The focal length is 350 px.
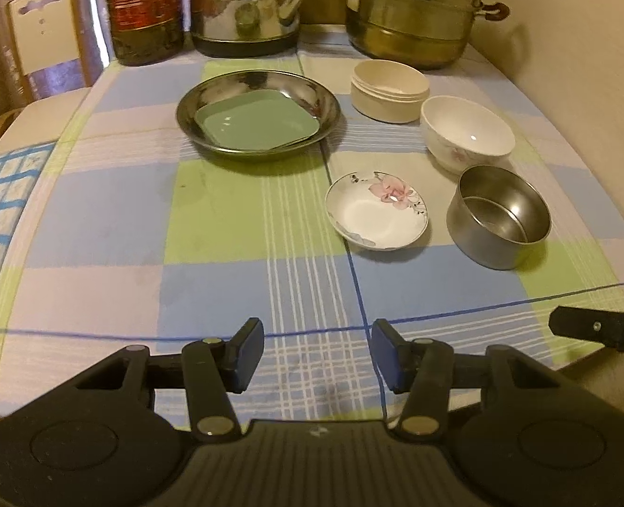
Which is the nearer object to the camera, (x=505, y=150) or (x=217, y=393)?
(x=217, y=393)

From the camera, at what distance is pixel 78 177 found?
0.365 meters

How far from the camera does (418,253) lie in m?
0.331

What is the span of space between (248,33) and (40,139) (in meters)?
0.928

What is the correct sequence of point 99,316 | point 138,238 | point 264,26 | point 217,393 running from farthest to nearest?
point 264,26 > point 138,238 > point 99,316 > point 217,393

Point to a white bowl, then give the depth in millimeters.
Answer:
[468, 136], 400 millimeters

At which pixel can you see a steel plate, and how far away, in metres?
(327, 103), 0.440 metres

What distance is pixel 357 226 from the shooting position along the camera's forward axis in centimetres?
34.5

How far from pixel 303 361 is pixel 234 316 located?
68mm

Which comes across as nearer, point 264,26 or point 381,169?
point 381,169

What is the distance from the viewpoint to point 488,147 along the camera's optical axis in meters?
0.383

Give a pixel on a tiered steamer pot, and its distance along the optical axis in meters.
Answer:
(414,10), 0.469 meters

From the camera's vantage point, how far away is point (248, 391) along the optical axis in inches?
9.79

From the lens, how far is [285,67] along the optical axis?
1.806ft

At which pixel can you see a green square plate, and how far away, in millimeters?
(257, 127), 432 millimeters

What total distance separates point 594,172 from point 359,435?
644 mm

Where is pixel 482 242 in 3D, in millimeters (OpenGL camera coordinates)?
(161, 10, -303)

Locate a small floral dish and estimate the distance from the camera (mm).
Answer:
(376, 218), 353 mm

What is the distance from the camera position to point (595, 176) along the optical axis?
17.65 inches

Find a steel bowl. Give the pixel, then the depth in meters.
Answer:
[501,220], 0.360 meters

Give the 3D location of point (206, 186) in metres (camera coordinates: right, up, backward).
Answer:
(-0.117, 0.073, -0.368)

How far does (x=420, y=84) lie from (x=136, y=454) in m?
0.543

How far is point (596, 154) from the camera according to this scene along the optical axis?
43.7 centimetres
